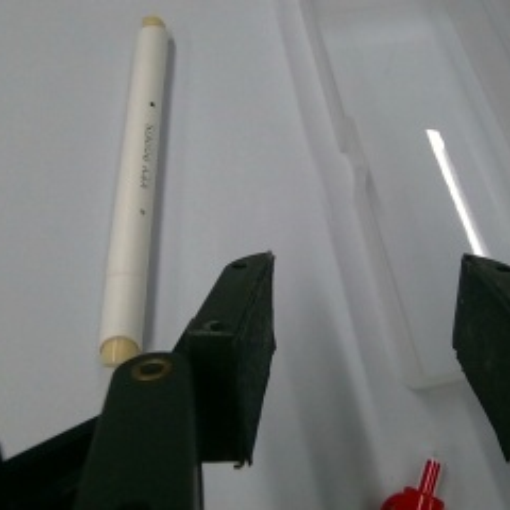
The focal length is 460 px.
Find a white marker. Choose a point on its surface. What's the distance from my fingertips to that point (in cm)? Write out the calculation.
Where the fingertips would meet: at (356, 281), depth ~ 11.2 cm
White marker: at (134, 185), depth ~ 16.2 cm
Ahead = object depth - fingertip depth = 16.2 - 11.2 = 5.0 cm
Right of the fingertips ~ -7.4 cm
Down from the fingertips ~ -3.1 cm
Total distance = sqrt(ahead**2 + right**2 + down**2) = sqrt(5.0**2 + (-7.4)**2 + (-3.1)**2) = 9.5 cm
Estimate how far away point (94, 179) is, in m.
0.176
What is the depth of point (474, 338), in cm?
9.4
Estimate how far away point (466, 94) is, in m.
0.197
